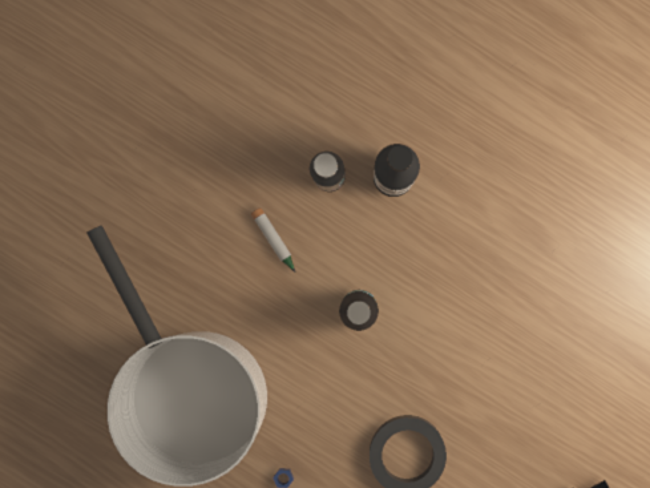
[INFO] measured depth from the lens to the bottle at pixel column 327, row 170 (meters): 1.15
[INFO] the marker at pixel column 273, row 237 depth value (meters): 1.27
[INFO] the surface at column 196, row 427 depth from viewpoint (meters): 1.29
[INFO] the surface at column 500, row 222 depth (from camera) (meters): 1.28
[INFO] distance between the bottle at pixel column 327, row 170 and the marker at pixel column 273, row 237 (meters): 0.17
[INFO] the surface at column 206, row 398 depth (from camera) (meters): 1.29
